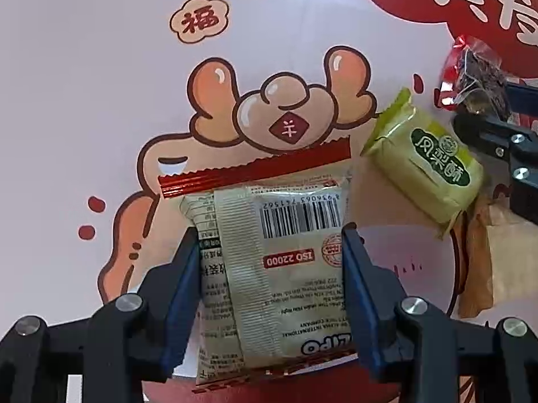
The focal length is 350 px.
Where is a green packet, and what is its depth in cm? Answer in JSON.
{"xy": [409, 146], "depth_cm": 15.4}
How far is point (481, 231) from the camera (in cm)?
14.6
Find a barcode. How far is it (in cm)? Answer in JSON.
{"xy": [283, 217], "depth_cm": 10.9}
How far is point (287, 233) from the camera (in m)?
0.11
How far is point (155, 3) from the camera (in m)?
0.20
